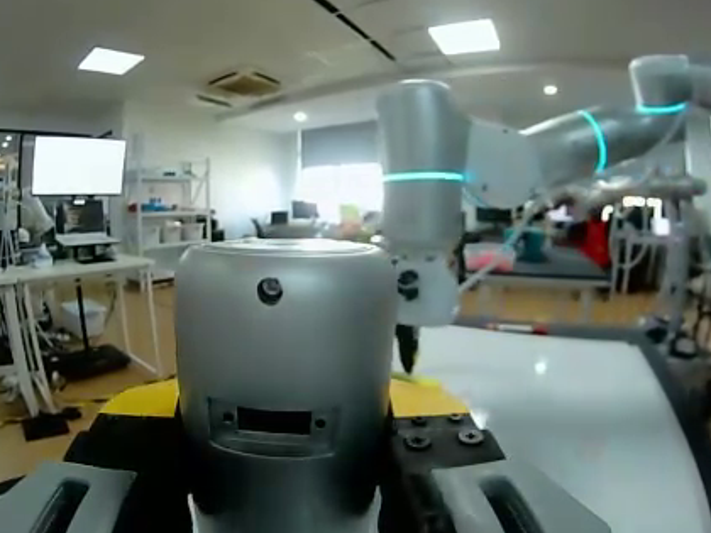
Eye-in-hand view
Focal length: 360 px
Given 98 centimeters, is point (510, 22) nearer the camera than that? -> Nope
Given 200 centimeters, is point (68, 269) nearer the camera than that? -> Yep
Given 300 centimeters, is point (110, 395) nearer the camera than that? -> Yep
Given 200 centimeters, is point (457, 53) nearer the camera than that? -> Nope
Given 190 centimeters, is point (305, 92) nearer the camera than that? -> Nope
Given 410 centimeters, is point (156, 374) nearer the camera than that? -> Yep
